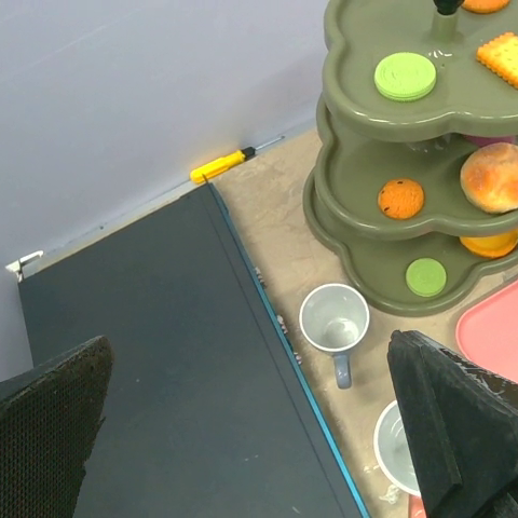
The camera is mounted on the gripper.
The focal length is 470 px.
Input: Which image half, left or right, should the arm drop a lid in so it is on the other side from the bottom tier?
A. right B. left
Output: B
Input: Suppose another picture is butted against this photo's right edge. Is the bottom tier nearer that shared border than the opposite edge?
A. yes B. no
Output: A
